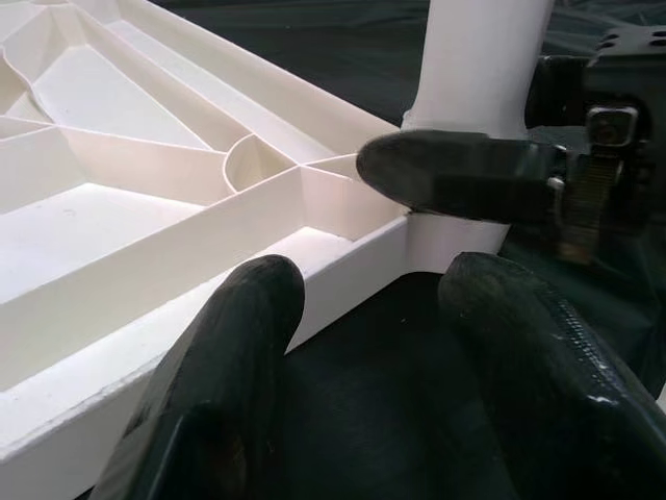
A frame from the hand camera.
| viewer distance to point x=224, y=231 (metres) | 0.143 |
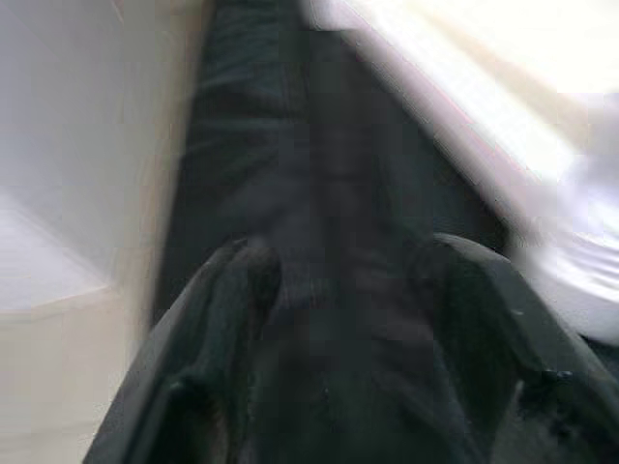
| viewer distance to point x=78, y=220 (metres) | 0.842 |
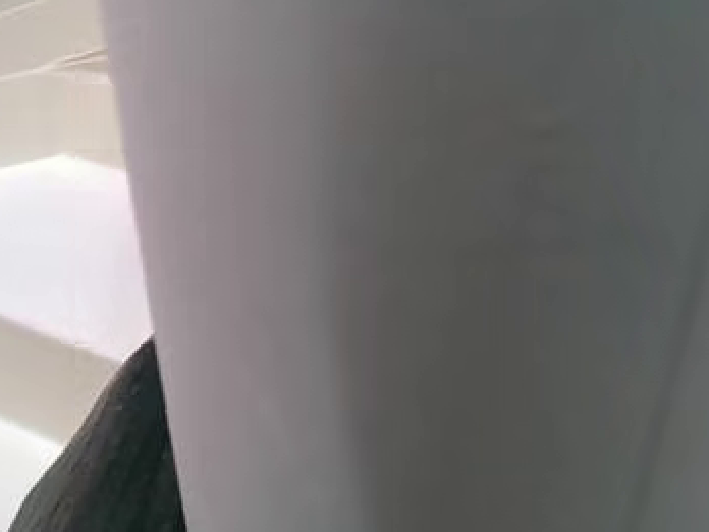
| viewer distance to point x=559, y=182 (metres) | 0.048 |
